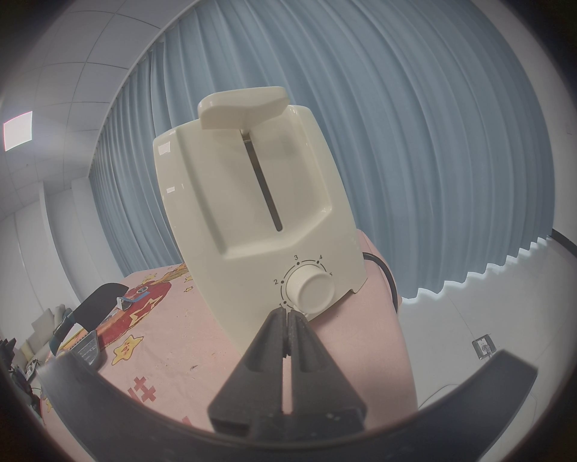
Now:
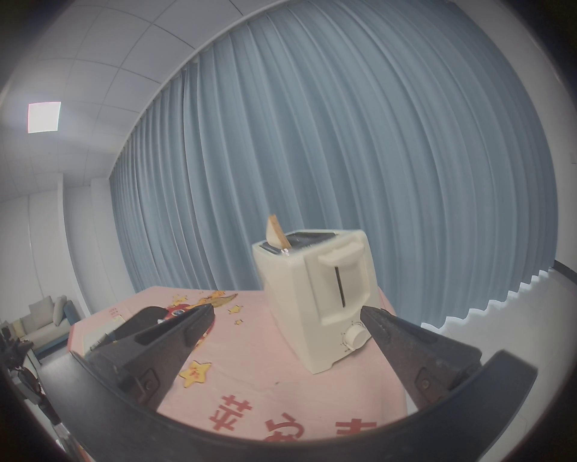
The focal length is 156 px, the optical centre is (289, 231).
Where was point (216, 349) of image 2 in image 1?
[155, 321]
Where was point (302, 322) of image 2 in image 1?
[185, 251]
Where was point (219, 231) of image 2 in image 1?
hidden
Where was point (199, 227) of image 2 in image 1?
hidden
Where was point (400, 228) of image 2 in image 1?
[389, 183]
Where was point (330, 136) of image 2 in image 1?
[303, 87]
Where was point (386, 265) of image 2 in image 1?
[376, 225]
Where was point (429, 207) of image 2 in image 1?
[419, 159]
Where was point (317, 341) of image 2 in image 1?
[226, 294]
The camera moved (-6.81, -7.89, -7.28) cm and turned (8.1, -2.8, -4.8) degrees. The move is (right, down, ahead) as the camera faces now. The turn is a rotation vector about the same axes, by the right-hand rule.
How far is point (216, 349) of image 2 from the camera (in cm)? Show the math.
Same point in image 1: (155, 321)
Lens distortion: too large to triangulate
Depth by eye ~ 23.0 cm
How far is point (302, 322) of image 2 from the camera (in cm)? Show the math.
Same point in image 1: (185, 251)
Lens distortion: too large to triangulate
Depth by eye ~ 14.9 cm
